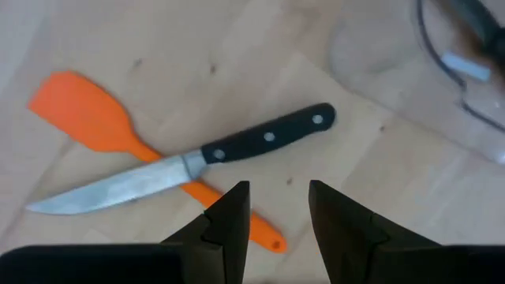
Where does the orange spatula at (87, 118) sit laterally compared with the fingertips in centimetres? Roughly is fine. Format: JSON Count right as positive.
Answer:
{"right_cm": -12}
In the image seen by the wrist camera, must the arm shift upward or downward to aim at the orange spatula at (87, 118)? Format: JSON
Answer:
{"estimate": "up"}
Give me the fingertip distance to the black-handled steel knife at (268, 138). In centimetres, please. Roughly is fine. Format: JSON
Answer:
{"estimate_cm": 7}
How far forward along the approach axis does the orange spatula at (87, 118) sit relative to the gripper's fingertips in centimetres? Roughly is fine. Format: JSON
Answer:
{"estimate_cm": 7}
